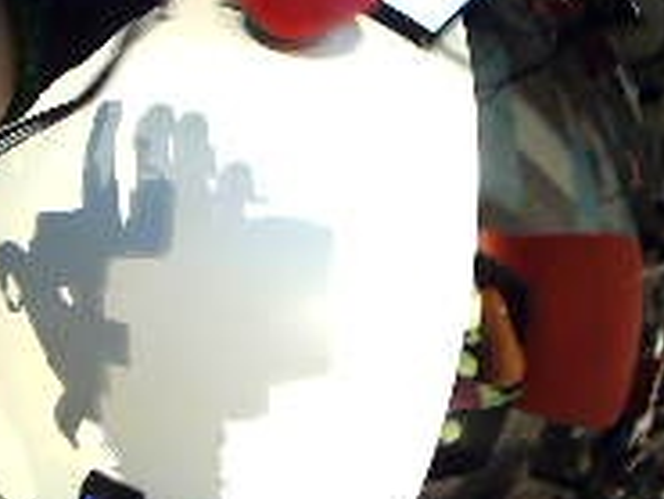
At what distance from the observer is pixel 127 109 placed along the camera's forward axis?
0.393ft

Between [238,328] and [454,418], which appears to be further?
[454,418]

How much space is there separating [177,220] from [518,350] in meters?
0.581

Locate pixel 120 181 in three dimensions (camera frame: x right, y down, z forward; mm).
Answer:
(-111, -39, 117)

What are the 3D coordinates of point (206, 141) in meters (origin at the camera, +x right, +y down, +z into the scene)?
(-0.067, -0.061, 0.135)

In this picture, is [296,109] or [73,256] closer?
[73,256]

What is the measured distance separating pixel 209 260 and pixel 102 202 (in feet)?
0.222

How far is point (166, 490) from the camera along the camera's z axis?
10.6cm

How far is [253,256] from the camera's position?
13.9 cm

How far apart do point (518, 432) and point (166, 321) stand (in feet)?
7.081

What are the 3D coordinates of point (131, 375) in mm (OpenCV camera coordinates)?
(-105, 65, 109)

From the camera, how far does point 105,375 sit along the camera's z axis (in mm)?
103

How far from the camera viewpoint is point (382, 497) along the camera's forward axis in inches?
6.10

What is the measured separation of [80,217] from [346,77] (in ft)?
0.596

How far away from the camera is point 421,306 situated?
0.172 metres

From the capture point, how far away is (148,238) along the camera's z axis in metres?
0.121

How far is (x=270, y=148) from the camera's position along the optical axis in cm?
14.7

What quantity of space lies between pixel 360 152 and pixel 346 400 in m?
0.153

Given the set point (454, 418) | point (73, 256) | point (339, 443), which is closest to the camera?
point (73, 256)

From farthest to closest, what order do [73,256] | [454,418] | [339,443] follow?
[454,418] > [339,443] > [73,256]

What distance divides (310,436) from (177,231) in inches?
5.59

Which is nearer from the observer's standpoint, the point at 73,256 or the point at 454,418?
the point at 73,256

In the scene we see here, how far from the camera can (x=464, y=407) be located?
0.436 meters
